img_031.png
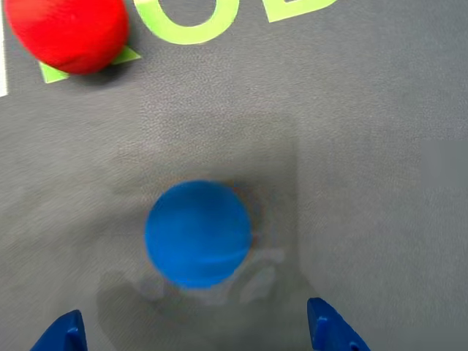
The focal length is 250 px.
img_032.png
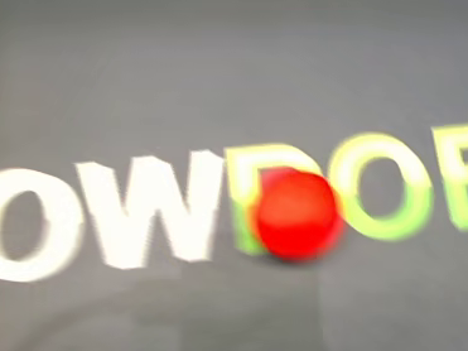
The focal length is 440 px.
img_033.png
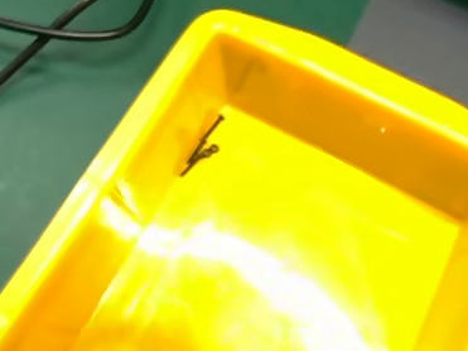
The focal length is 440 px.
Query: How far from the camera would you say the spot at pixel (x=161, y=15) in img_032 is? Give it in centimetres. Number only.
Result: 20.0
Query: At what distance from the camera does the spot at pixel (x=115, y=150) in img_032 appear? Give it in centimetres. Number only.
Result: 18.4
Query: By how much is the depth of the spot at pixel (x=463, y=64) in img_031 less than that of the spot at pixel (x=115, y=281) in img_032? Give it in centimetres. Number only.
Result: 6.7
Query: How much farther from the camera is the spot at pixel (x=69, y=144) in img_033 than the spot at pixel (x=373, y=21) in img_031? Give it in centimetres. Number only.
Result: 9.6
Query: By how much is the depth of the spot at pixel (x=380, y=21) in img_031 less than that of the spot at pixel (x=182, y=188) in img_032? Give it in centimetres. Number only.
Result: 7.9
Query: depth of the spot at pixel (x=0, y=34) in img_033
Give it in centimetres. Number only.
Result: 21.4
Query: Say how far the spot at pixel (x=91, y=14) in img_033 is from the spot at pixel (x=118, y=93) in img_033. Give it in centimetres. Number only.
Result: 4.3
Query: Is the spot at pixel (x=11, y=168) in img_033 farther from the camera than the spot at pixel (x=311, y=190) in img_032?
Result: Yes
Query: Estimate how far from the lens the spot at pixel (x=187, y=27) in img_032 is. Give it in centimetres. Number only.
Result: 19.8
